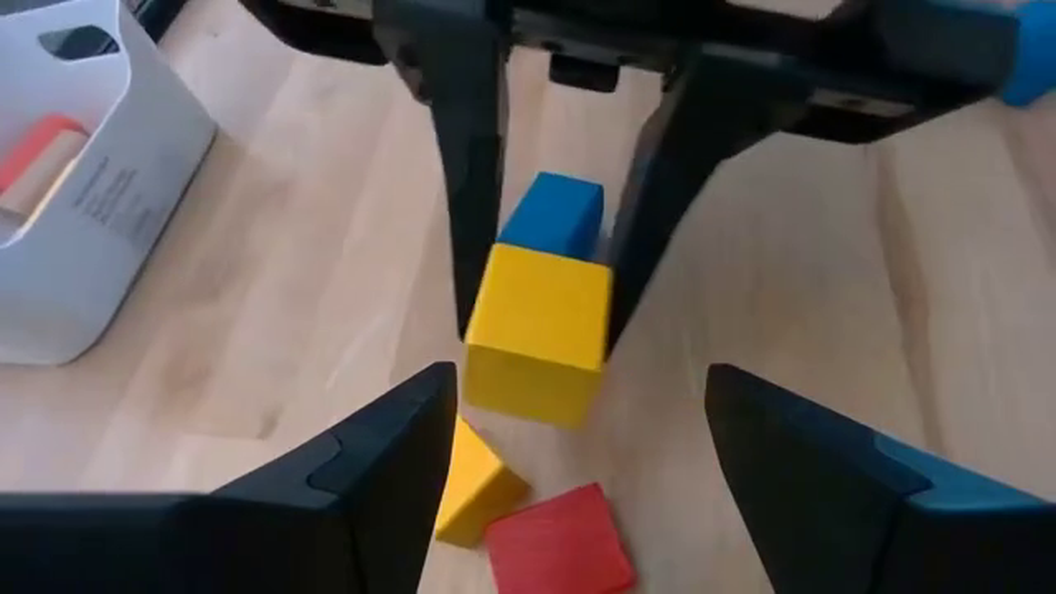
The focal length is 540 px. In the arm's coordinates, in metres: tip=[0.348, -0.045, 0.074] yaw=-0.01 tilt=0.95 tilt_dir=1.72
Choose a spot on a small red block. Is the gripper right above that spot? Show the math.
Small red block: pixel (561, 537)
Spot straight below the gripper: (592, 426)
Error right in the image ≈ -0.016 m
Error up in the image ≈ -0.016 m
Image right, in the arm's axes = (cos(yaw), sin(yaw)) = (cos(-0.01), sin(-0.01)) = (1.000, -0.010)
Image up, in the arm's axes = (-sin(yaw), cos(yaw)) = (0.010, 1.000)
Move = error right · image right + error up · image up = -0.016 · (1.000, -0.010) + (-0.016) · (0.010, 1.000) = (-0.016, -0.016) m
Goal = tip + move = (0.348, -0.045) + (-0.016, -0.016) = (0.332, -0.061) m
Length of the move = √((-0.016)² + (-0.016)²) = 0.023 m
Lined up (within 0.02 m)? 0.023 ≥ 0.02, so no
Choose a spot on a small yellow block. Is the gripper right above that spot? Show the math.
Small yellow block: pixel (474, 479)
Spot straight below the gripper: (592, 426)
Error right in the image ≈ -0.040 m
Error up in the image ≈ 0.000 m
Image right, in the arm's axes = (cos(yaw), sin(yaw)) = (cos(-0.01), sin(-0.01)) = (1.000, -0.010)
Image up, in the arm's axes = (-sin(yaw), cos(yaw)) = (0.010, 1.000)
Move = error right · image right + error up · image up = -0.040 · (1.000, -0.010) + 0.000 · (0.010, 1.000) = (-0.040, 0.000) m
Goal = tip + move = (0.348, -0.045) + (-0.040, 0.000) = (0.308, -0.045) m
Length of the move = √((-0.040)² + 0.000²) = 0.040 m
Lined up (within 0.02 m)? 0.040 ≥ 0.02, so no
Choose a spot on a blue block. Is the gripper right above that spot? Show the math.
Blue block: pixel (553, 215)
Spot straight below the gripper: (592, 426)
Error right in the image ≈ -0.014 m
Error up in the image ≈ 0.099 m
Image right, in the arm's axes = (cos(yaw), sin(yaw)) = (cos(-0.01), sin(-0.01)) = (1.000, -0.010)
Image up, in the arm's axes = (-sin(yaw), cos(yaw)) = (0.010, 1.000)
Move = error right · image right + error up · image up = -0.014 · (1.000, -0.010) + 0.099 · (0.010, 1.000) = (-0.013, 0.099) m
Goal = tip + move = (0.348, -0.045) + (-0.013, 0.099) = (0.335, 0.054) m
Length of the move = √((-0.013)² + 0.099²) = 0.100 m
Lined up (within 0.02 m)? 0.100 ≥ 0.02, so no
